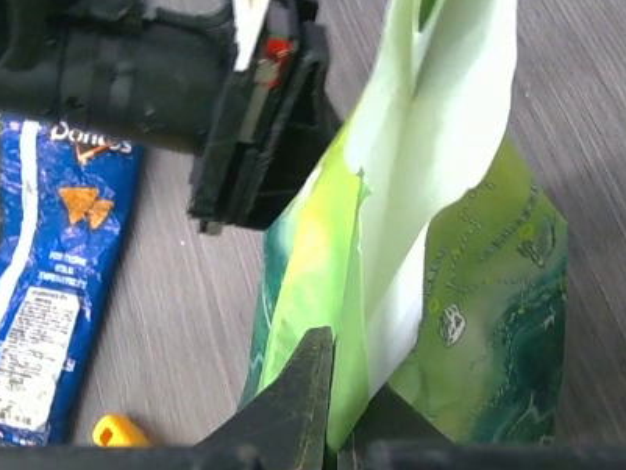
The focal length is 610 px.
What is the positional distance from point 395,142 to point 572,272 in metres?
0.26

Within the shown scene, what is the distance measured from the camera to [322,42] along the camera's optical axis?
0.23 meters

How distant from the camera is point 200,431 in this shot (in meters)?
0.41

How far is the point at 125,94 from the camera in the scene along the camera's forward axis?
0.23 meters

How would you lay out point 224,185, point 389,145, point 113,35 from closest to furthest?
1. point 389,145
2. point 113,35
3. point 224,185

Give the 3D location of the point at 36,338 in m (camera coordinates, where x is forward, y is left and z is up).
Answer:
(0.444, 0.198, -0.074)

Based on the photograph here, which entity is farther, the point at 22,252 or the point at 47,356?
the point at 22,252

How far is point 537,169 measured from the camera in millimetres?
361

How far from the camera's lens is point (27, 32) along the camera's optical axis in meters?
0.21

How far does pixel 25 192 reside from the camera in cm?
47.7

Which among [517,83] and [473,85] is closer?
[473,85]

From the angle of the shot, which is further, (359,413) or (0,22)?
(0,22)

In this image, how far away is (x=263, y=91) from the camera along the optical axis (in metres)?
0.23

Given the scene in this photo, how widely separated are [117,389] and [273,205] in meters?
0.23

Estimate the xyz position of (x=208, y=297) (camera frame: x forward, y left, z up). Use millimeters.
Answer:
(431, 73, -44)

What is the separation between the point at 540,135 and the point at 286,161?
18.0 centimetres

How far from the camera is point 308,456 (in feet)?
0.24

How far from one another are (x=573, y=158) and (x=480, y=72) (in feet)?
0.89

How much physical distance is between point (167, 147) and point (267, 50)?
0.210ft

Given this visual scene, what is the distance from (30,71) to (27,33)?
20 millimetres

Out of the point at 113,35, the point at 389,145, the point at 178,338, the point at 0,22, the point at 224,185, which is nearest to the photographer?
the point at 389,145

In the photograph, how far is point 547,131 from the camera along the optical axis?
0.36 meters

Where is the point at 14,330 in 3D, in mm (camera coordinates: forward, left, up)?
(452, 217, -70)
